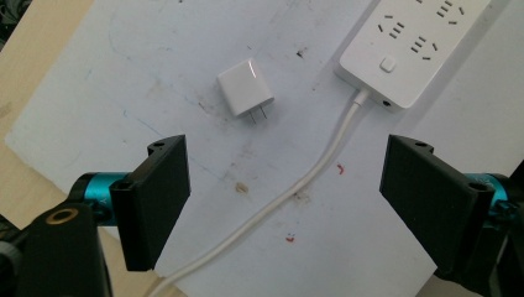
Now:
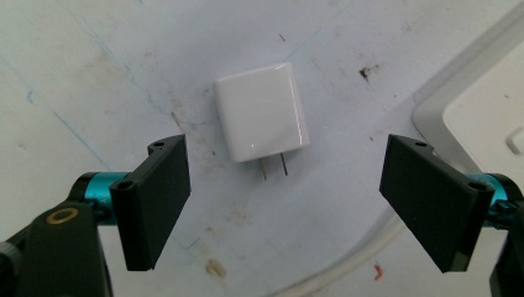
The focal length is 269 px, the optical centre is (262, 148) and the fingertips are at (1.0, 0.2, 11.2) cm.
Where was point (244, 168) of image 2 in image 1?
[243, 123]
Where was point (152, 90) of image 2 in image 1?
[186, 94]
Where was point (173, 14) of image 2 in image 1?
[189, 51]
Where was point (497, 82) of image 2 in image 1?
[364, 37]
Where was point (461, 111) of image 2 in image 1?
[349, 57]
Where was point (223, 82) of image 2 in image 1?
[220, 76]
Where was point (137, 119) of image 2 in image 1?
[181, 111]
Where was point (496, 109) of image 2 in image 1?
[368, 51]
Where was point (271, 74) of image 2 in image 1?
[244, 65]
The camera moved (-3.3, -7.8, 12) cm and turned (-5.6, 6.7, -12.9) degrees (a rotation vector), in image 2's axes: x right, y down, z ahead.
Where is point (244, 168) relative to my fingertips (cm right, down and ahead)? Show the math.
Same point in image 1: (243, 123)
Lens distortion: small
Without the rotation = (243, 123) rotated by (5.6, -6.7, 12.9) degrees = (220, 88)
Parallax in y = 88 - 168 = -80 px
Pixels from centre = 88 - 148 = -60 px
Depth = (focal length * move down - pixels from centre * move ahead) / parallax = (269 * (-7.8) - (-60) * 12) / (-80) = (-2098.2 - (-720)) / (-80) = -1378.2 / (-80) = 17.2 cm
Right of the camera = (x - centre x) * depth / focal length = (244 - 262) * 17.2 / 269 = -1.2 cm
Down from the camera = (y - centre y) * depth / focal length = (168 - 148) * 17.2 / 269 = 1.3 cm
Offset = (right, down, depth) - fingertips = (-1.2, 1.3, 17.2) - (1.0, 0.2, 11.2) = (-2.2, 1.1, 6.0) cm
Between the fingers? no
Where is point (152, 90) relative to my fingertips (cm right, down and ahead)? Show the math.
Same point in image 1: (186, 94)
Lens distortion: small
Without the rotation = (186, 94) rotated by (5.6, -6.7, 12.9) degrees = (167, 43)
Parallax in y = 43 - 90 = -47 px
Pixels from centre = 43 - 148 = -105 px
Depth = (focal length * move down - pixels from centre * move ahead) / parallax = (269 * (-7.8) - (-105) * 12) / (-47) = (-2098.2 - (-1260)) / (-47) = -838.2 / (-47) = 17.8 cm
Right of the camera = (x - centre x) * depth / focal length = (152 - 262) * 17.8 / 269 = -7.3 cm
Down from the camera = (y - centre y) * depth / focal length = (90 - 148) * 17.8 / 269 = -3.8 cm
Offset = (right, down, depth) - fingertips = (-7.3, -3.8, 17.8) - (1.0, 0.2, 11.2) = (-8.3, -4.0, 6.6) cm
Between the fingers? no
